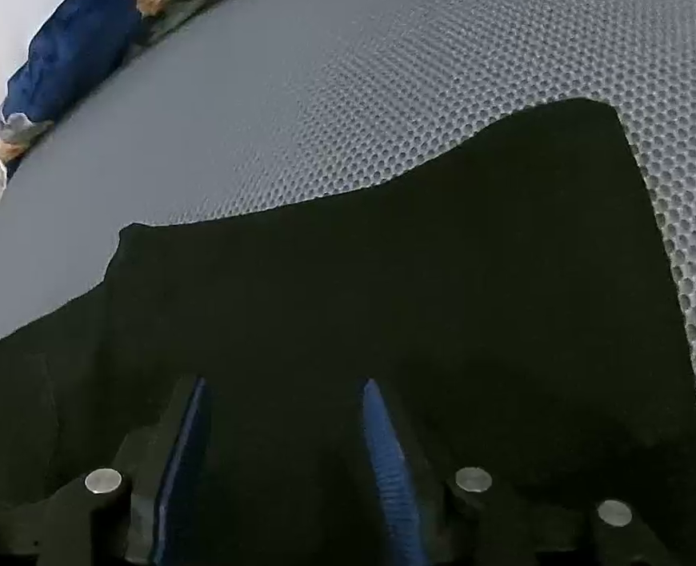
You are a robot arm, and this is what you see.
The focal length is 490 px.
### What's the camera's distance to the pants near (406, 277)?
19.8 cm

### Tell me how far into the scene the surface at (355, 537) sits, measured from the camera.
16.4 cm

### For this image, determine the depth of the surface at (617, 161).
16.6 cm

